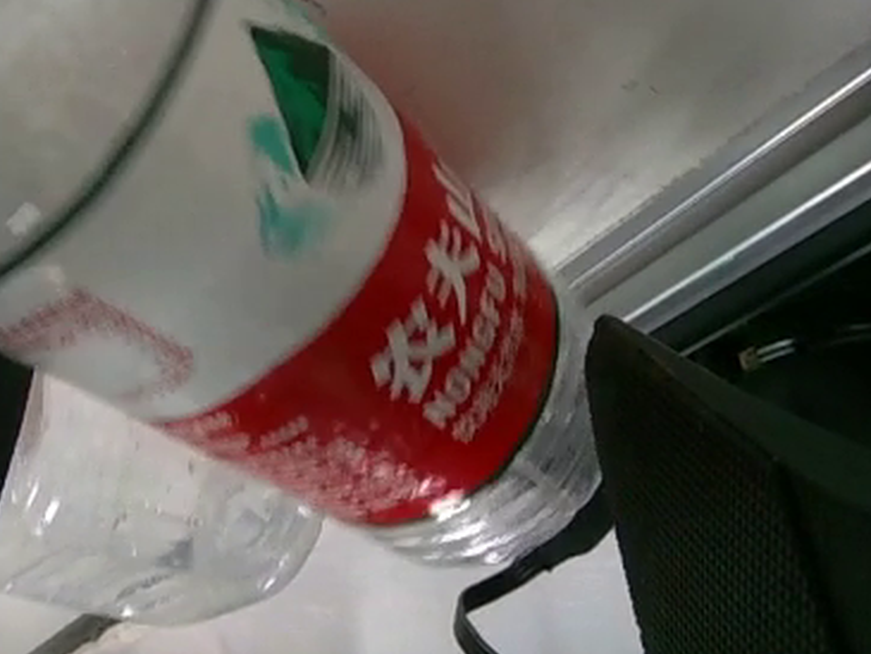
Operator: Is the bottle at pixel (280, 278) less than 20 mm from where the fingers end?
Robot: no
